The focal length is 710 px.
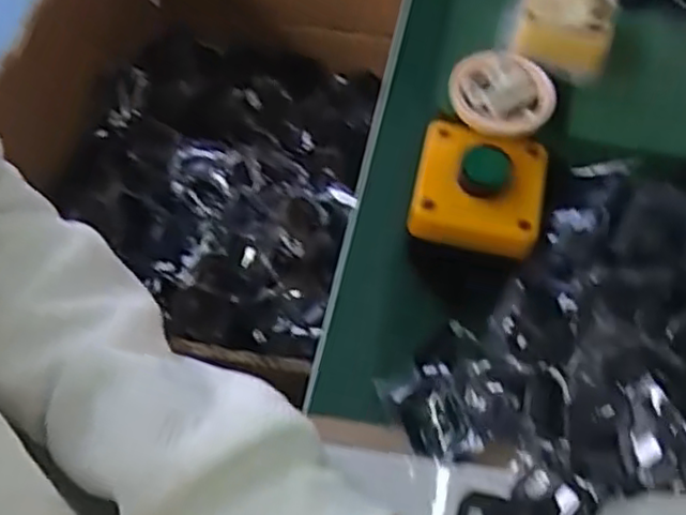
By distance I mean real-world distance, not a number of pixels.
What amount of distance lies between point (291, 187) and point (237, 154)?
0.059 metres

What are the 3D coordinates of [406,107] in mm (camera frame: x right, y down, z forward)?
(43, -99, 478)

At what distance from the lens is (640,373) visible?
324mm

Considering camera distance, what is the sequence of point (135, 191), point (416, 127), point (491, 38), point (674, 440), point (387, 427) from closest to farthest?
point (674, 440) < point (387, 427) < point (491, 38) < point (416, 127) < point (135, 191)

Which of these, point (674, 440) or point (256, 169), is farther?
point (256, 169)

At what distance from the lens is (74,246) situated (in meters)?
0.369

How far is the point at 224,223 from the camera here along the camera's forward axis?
1.945 feet

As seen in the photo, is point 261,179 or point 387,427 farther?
point 261,179

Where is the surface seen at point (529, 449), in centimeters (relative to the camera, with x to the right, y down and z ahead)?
(9.3, 9.6, 34.3)

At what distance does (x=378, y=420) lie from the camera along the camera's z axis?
14.48 inches

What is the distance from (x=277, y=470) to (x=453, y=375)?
12.2cm

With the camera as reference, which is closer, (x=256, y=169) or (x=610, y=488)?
(x=610, y=488)

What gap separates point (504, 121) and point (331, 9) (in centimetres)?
41.4

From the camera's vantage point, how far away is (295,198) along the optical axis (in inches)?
24.11

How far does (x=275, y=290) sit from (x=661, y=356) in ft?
1.053

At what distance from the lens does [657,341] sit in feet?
1.052

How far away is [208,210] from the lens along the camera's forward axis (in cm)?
59.9

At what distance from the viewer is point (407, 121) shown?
0.477 meters

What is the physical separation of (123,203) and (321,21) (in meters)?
0.300

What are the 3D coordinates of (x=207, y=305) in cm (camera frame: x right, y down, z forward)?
(-10.2, 3.8, 55.9)

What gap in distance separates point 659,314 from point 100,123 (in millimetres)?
543

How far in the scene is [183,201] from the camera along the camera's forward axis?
604 mm

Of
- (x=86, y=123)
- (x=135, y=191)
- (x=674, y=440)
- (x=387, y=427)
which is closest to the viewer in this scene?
(x=674, y=440)
